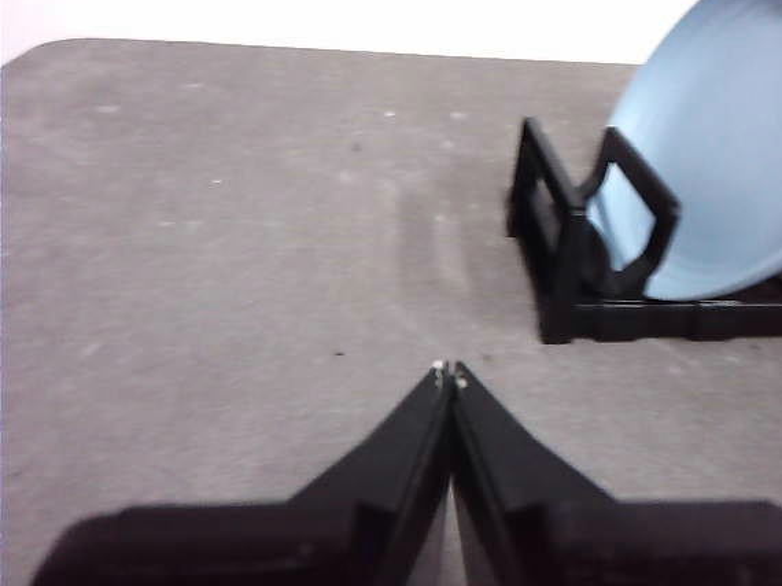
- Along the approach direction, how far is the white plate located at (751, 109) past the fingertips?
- about 232 mm
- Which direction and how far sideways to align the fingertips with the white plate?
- right by 164 mm
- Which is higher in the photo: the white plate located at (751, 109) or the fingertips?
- the white plate located at (751, 109)
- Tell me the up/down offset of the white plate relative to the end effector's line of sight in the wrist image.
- up by 28 mm
